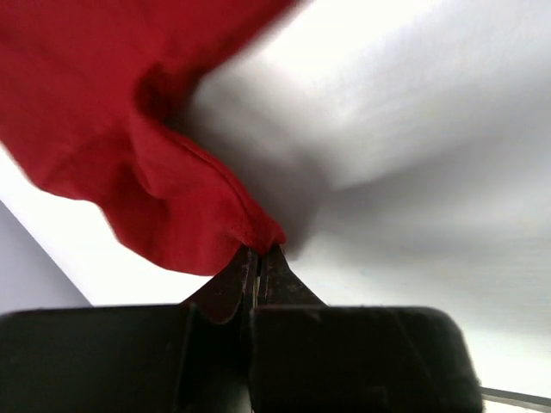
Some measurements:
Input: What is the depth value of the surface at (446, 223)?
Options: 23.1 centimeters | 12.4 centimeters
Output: 12.4 centimeters
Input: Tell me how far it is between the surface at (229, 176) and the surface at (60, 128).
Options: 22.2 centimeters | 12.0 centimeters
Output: 12.0 centimeters
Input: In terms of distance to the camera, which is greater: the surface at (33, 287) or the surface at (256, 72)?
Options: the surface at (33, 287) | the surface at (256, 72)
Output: the surface at (33, 287)
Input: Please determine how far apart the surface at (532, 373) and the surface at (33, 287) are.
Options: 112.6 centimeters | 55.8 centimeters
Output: 55.8 centimeters
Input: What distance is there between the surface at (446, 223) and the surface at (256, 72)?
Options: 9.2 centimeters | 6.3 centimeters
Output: 9.2 centimeters
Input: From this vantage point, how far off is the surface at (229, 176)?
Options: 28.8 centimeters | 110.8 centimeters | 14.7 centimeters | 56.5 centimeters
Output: 14.7 centimeters
